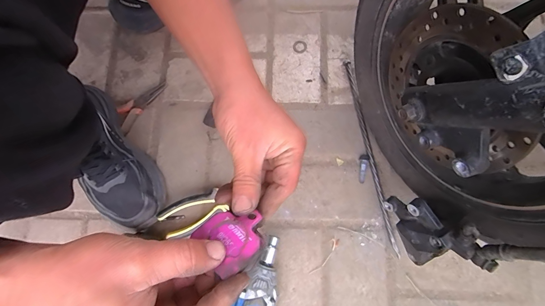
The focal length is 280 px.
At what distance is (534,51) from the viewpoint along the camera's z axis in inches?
6.59

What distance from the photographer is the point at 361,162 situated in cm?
46.7

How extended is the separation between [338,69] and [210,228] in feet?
1.290

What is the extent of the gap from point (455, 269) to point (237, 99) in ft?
1.393

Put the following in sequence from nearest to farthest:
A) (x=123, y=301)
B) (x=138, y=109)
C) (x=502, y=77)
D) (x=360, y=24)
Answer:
(x=123, y=301) → (x=502, y=77) → (x=360, y=24) → (x=138, y=109)

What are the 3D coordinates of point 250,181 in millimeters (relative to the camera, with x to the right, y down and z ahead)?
(-18, 23, 231)

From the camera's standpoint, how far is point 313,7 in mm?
543

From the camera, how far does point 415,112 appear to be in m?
0.266

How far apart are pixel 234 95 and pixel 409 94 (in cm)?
17.2

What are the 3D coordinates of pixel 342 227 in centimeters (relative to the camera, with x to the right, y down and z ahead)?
(11.3, 12.0, 44.8)

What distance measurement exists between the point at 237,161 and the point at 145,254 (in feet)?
0.313

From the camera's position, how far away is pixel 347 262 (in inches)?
17.22

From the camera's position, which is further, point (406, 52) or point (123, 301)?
point (406, 52)

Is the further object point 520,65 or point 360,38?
point 360,38

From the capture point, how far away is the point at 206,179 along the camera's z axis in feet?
1.554

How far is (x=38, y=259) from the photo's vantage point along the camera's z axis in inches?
6.53

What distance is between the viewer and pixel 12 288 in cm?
16.0

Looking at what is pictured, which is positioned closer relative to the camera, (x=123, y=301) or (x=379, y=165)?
(x=123, y=301)

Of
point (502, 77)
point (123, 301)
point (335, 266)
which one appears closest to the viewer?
point (123, 301)

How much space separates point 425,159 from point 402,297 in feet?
0.703

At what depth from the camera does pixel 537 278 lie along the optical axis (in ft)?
1.362

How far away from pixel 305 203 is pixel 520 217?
10.49 inches

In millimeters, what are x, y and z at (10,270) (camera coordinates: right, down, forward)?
(-152, 68, 163)
